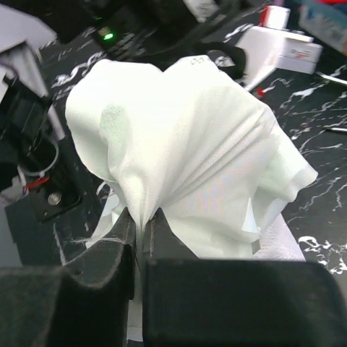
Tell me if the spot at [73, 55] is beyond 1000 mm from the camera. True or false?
false
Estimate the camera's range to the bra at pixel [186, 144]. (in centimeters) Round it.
12 cm
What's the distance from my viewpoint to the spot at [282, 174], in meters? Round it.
0.16 m
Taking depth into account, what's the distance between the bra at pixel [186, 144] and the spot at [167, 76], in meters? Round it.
0.03 m
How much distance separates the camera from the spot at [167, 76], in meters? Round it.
0.13 m
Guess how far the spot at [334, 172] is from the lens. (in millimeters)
415 mm
